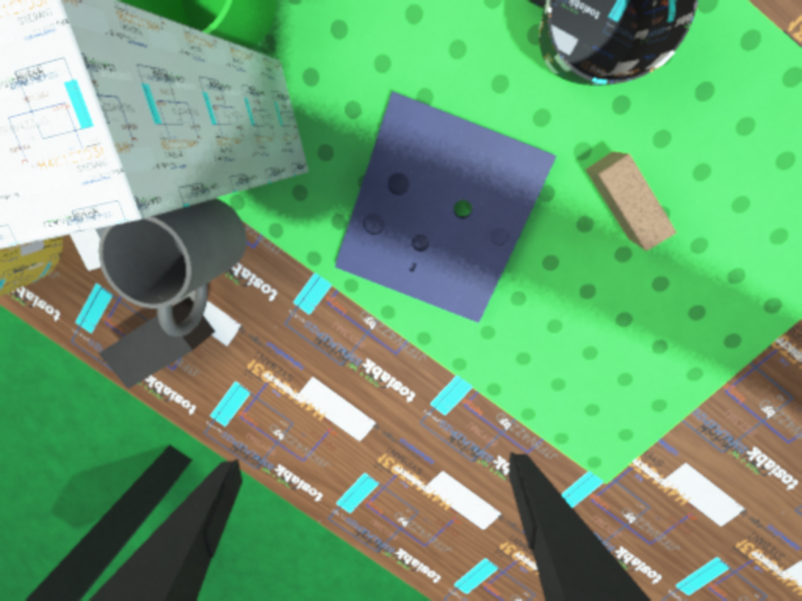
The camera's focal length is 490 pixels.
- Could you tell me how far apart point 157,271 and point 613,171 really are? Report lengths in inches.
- 14in
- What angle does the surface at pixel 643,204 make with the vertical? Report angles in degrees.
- 90 degrees
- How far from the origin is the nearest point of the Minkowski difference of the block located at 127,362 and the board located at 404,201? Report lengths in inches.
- 5in
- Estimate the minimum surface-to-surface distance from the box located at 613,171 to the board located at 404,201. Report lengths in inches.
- 1in
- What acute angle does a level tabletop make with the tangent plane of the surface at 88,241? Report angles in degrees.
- 0 degrees
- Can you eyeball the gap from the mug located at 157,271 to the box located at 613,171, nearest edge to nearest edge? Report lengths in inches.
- 11in
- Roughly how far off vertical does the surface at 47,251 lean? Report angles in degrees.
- 3 degrees
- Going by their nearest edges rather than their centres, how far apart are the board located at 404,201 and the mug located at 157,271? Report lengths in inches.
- 3in
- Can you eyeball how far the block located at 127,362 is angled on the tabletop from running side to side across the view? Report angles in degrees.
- 32 degrees
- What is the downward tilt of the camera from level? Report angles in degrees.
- 70 degrees
